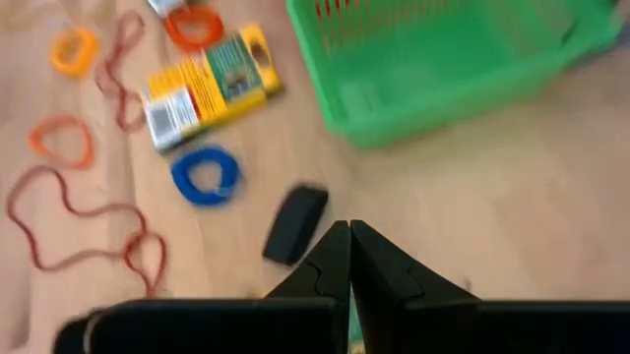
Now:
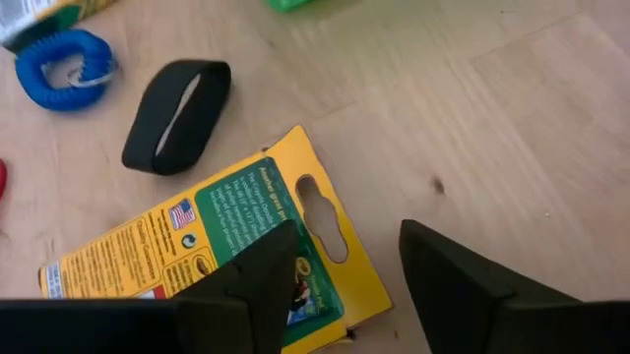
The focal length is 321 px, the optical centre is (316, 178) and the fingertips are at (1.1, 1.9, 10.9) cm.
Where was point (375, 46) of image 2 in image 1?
[428, 182]
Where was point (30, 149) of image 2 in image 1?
[179, 231]
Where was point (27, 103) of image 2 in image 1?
[176, 195]
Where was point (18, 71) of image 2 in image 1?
[173, 174]
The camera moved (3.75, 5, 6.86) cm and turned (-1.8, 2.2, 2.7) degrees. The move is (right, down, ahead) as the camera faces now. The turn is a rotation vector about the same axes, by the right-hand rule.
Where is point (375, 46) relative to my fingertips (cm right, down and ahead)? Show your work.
In image 1: (428, 182)
Lens distortion: small
Corrected for the turn = (428, 182) rotated by (1.8, -2.2, -2.7) degrees = (414, 167)
Parallax in y = 167 − 46 = 121 px
Pixels from centre = 167 − 178 = -11 px
Depth = (focal length × move down − pixels from centre × move ahead) / parallax = (321 × 5 − (-11) × 6.86) / 121 = (1605 − (-75.46)) / 121 = 1680.46 / 121 = 13.9 cm
Right of the camera = (x − centre x) × depth / focal length = (375 − 316) × 13.9 / 321 = 2.6 cm
Down from the camera = (y − centre y) × depth / focal length = (46 − 178) × 13.9 / 321 = -5.7 cm
From the fingertips = (right, down, depth) − fingertips = (2.6, -5.7, 13.9) − (1.1, 1.9, 10.9) = (1.5, -7.6, 3.0) cm
Would closing now pinch that exact spot? no
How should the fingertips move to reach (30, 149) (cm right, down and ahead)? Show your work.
In image 1: (179, 231)
Lens distortion: small
Corrected for the turn = (179, 231) rotated by (1.8, -2.2, -2.7) degrees = (167, 228)
Parallax in x = 167 − 30 = 137 px
Pixels from centre = 167 − 316 = -149 px
Depth = (focal length × move right − pixels from centre × move ahead) / parallax = (321 × 3.75 − (-149) × 6.86) / 137 = (1203.75 − (-1022.14)) / 137 = 2225.89 / 137 = 16.2 cm
Right of the camera ≈ -14.7 cm
Down from the camera ≈ -1.5 cm
From the fingertips = (right, down, depth) − fingertips = (-14.7, -1.5, 16.2) − (1.1, 1.9, 10.9) = (-15.8, -3.4, 5.3) cm
Would closing now pinch that exact spot? no
